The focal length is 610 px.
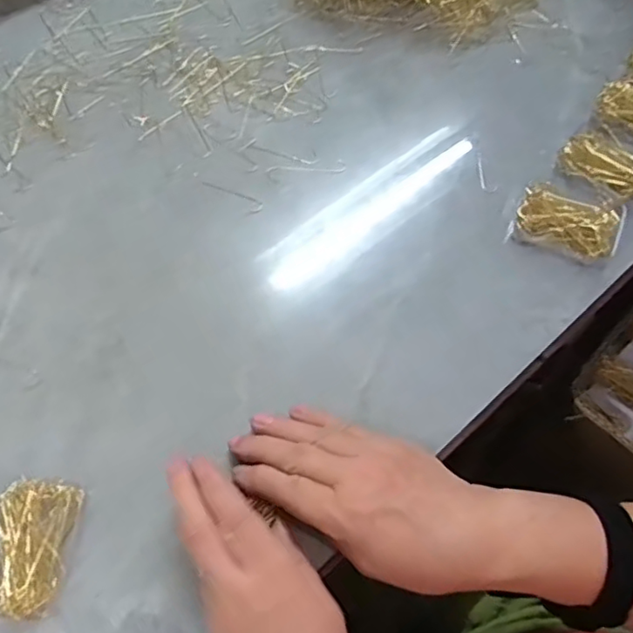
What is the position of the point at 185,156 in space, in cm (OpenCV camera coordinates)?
(-10.8, -13.2, 50.3)

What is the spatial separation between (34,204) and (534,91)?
0.45m

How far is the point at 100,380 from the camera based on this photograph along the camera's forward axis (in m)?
0.42

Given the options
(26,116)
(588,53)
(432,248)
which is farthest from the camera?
(588,53)

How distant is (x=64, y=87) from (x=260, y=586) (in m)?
0.45

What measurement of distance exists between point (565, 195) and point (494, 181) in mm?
57

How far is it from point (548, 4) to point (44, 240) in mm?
555

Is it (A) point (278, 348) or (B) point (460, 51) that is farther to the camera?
(B) point (460, 51)

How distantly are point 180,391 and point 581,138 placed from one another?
0.39 meters

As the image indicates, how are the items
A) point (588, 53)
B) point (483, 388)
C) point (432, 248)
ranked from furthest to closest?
1. point (588, 53)
2. point (432, 248)
3. point (483, 388)

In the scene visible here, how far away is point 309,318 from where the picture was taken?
0.43m

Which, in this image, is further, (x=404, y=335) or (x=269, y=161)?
(x=269, y=161)

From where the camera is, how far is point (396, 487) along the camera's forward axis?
1.114 ft

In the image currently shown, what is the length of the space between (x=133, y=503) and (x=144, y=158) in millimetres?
273

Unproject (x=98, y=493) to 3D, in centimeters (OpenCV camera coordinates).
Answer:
(-13.4, 10.8, 38.7)

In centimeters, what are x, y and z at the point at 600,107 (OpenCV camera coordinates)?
(25.0, -18.4, 51.8)

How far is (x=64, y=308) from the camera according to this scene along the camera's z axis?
0.44 meters

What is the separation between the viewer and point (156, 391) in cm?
41.4

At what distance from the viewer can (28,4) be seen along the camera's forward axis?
59.1 cm

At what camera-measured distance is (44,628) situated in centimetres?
35.2

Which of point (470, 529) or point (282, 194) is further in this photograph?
point (282, 194)

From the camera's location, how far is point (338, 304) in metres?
0.44

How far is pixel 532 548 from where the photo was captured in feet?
1.09
